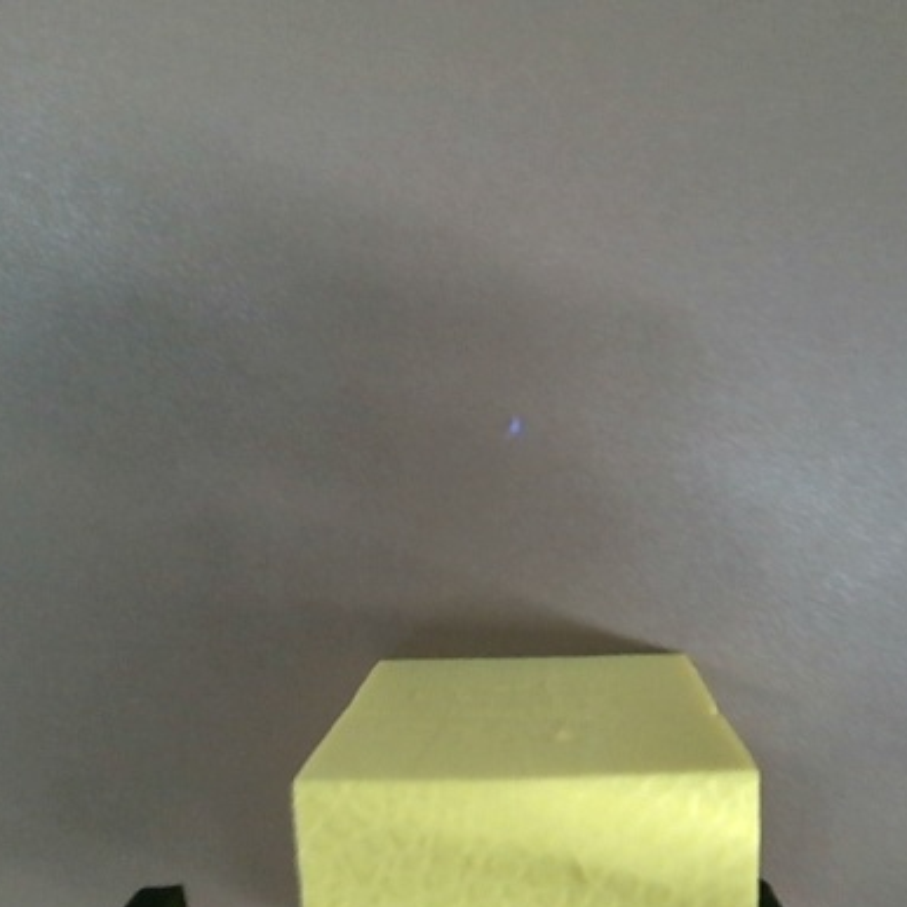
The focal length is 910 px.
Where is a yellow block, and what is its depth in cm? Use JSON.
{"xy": [527, 832], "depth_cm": 11.4}
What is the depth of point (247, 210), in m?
0.163
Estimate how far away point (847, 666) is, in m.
0.171
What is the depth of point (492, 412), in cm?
16.7
